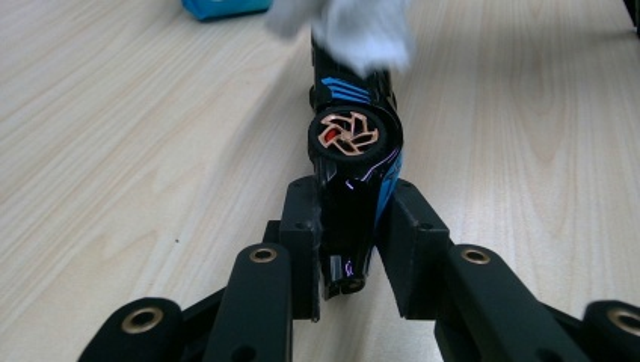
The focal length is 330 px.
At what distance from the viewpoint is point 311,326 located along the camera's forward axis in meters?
0.12

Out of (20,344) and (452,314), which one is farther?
(20,344)

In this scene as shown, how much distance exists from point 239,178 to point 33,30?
9.35 inches

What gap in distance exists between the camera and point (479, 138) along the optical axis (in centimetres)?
17.6

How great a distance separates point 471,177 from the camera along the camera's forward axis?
0.16 metres

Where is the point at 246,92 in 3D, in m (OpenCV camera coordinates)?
(-0.046, -0.055, 0.204)

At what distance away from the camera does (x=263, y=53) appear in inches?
9.02

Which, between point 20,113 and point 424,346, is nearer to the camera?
point 424,346

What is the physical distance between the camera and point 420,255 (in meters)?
0.07

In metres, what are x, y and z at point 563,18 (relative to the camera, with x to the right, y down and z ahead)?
(0.183, -0.122, 0.244)

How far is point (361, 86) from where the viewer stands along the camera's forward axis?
0.09 m

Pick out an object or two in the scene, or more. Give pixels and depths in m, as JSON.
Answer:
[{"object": "toy car", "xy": [350, 174], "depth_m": 0.075}]

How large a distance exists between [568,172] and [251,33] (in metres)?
0.22

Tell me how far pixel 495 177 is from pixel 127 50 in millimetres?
256

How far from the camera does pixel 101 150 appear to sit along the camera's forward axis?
0.585 feet

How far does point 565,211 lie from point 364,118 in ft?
0.41

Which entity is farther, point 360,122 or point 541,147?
point 541,147

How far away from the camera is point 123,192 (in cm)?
16.1
